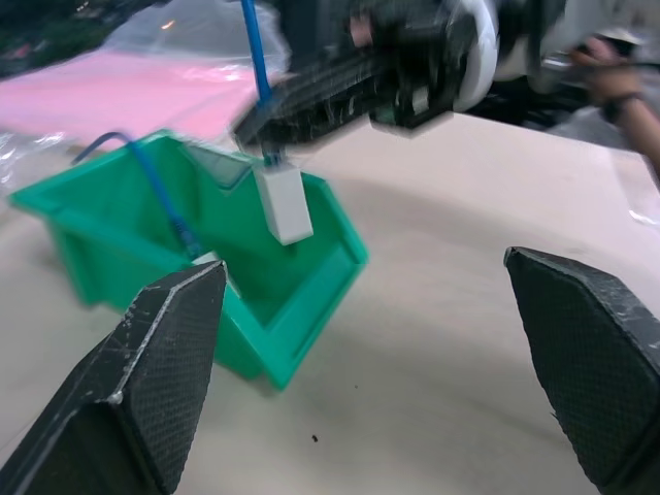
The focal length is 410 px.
[request] depth of pixel (631, 334)
Use millimetres.
[reply] The depth is 62 mm.
[request] Depth estimate for the bin at (300, 336), please. Use millimetres.
[reply] Maybe 213 mm.
[request] Between pixel (311, 116) and pixel (305, 328), what's closest to the camera?
[reply] Pixel (311, 116) is in front.
[request] Guess how far the white coupler at (283, 202) is from the lens. Use millimetres.
[reply] It's about 200 mm away.
[request] Identify whichever of pixel (345, 121) and pixel (585, 305) lies farther from the camera.
[reply] Pixel (345, 121) sits farther back.
[request] Is pixel (138, 154) less than 500 mm from the camera?
[reply] yes
[request] From the camera, how far is pixel (366, 409) in millimetres?
[reply] I'd estimate 213 mm.
[request] How far does the white coupler at (283, 202) sit from the bin at (300, 336) in millimetres?
[reply] About 70 mm apart.
